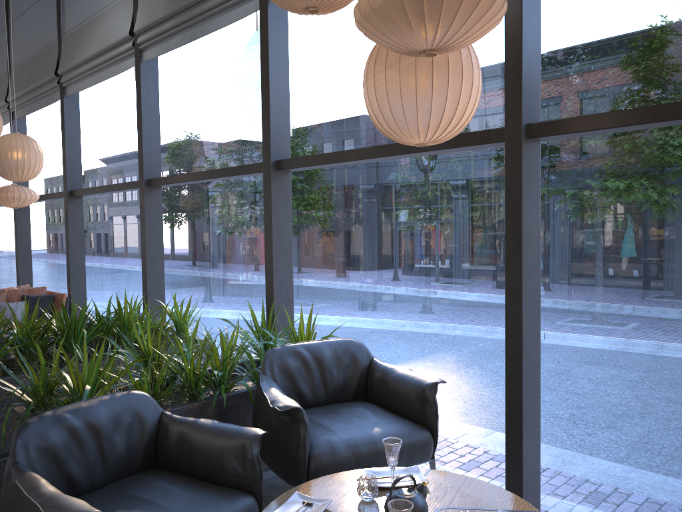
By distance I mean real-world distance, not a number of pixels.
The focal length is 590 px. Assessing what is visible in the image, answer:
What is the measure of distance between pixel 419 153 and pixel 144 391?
81.7 inches

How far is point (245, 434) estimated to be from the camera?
107 inches

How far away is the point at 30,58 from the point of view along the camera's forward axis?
816cm

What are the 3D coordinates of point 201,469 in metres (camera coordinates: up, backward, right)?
(-0.99, -2.74, -0.65)

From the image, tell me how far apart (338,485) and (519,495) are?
45.8 inches

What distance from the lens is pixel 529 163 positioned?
307 centimetres

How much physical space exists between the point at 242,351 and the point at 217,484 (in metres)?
1.03

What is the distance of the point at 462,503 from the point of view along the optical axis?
91.7 inches

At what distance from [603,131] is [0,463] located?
4.22m

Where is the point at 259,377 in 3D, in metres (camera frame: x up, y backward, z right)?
(-0.70, -3.41, -0.47)

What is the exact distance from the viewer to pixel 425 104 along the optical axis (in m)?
2.16

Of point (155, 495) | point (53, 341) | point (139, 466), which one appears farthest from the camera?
point (53, 341)

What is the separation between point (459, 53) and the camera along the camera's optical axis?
7.10 ft

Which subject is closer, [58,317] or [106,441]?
[106,441]

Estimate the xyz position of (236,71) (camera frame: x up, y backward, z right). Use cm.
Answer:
(159, -507, -89)

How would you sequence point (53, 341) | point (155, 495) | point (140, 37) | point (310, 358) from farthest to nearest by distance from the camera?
point (140, 37)
point (53, 341)
point (310, 358)
point (155, 495)

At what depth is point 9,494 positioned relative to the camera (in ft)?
7.49

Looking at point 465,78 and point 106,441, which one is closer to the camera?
point 465,78

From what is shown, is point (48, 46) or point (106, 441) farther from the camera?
point (48, 46)

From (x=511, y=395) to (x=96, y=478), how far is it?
6.77 feet

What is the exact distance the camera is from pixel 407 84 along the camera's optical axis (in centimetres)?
215

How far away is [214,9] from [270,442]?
3.63 metres

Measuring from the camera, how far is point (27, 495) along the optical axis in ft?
6.95
